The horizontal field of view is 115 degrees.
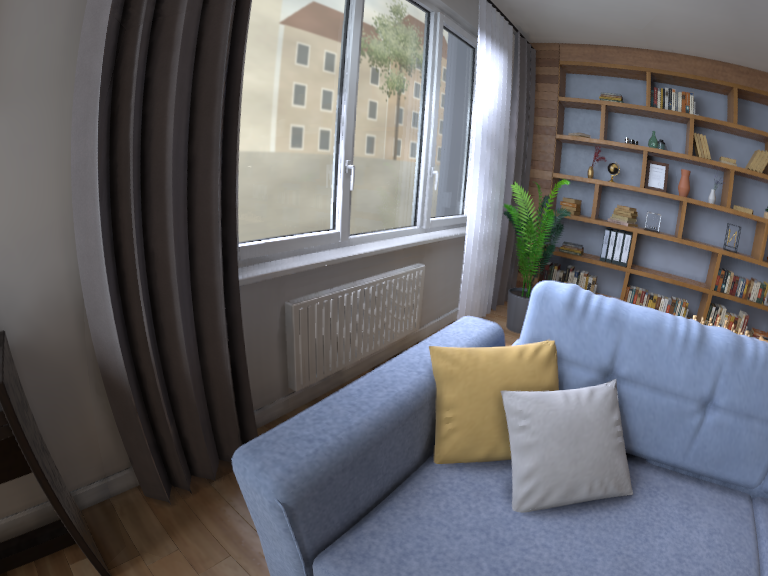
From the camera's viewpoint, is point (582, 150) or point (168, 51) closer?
point (168, 51)

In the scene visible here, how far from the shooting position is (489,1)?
7.332ft

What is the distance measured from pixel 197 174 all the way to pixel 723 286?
4089 millimetres

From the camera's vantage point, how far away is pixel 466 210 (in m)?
3.142

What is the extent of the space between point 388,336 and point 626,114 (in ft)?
10.753

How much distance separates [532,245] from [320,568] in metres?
2.627

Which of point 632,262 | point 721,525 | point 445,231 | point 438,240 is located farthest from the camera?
point 632,262

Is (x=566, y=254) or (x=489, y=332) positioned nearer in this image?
(x=489, y=332)

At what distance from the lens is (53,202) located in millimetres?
828

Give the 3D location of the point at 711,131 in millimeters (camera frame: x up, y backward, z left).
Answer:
(1529, -2537, -3200)

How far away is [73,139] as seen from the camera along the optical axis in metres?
0.750

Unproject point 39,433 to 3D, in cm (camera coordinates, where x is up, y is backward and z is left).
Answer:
(-47.5, -82.2, 112.5)

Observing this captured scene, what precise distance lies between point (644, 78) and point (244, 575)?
15.305 feet

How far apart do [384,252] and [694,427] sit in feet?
5.623

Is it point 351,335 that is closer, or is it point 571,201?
point 351,335

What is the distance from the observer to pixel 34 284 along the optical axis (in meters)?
0.825

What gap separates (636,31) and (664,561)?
11.872 ft

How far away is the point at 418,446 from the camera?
0.990 meters

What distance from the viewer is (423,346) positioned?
1.261 m

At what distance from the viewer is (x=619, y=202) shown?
3.342 meters

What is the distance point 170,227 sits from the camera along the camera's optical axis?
3.305 feet

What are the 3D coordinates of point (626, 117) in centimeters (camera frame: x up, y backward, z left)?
(173.3, -307.3, -246.5)

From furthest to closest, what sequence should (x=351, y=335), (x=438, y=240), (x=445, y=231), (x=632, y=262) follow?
(x=632, y=262) → (x=445, y=231) → (x=438, y=240) → (x=351, y=335)
